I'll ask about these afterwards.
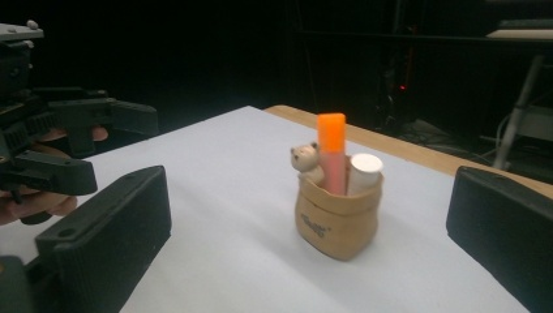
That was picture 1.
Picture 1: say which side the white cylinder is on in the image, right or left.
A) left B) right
B
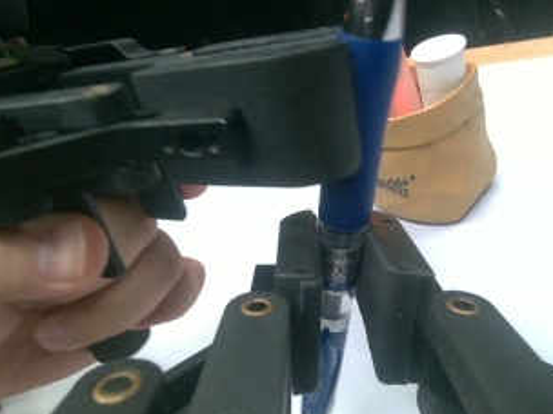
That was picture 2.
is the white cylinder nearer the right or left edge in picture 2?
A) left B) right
B
